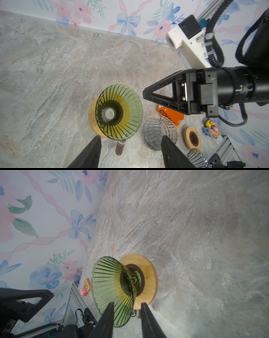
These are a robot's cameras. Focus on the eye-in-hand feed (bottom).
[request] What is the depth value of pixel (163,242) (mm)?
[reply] The camera is 277 mm from pixel (163,242).
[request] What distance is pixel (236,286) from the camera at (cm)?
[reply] Somewhere near 18 cm.
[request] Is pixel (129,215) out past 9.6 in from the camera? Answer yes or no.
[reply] yes
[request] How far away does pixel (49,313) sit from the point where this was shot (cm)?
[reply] 58 cm, roughly.
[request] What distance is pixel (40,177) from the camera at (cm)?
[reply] It's about 38 cm away.
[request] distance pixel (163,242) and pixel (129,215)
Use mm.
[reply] Somewhere around 175 mm.
